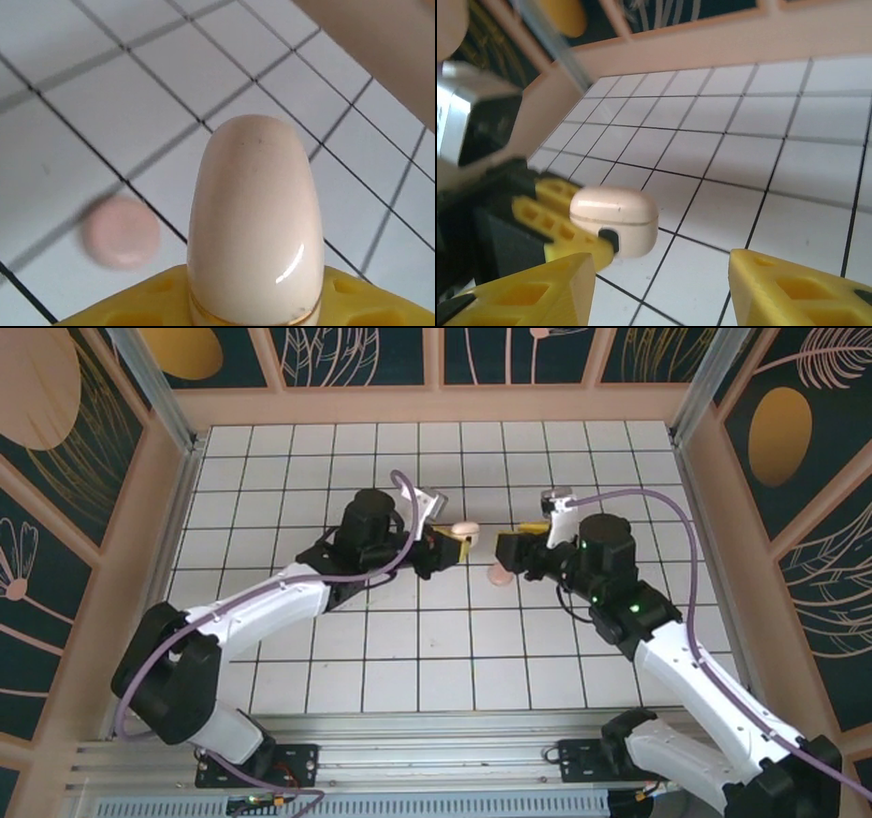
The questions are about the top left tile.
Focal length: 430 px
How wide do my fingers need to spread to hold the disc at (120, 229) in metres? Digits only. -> 0.051
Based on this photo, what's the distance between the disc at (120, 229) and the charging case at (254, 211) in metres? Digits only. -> 0.235
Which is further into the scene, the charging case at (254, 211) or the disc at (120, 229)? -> disc
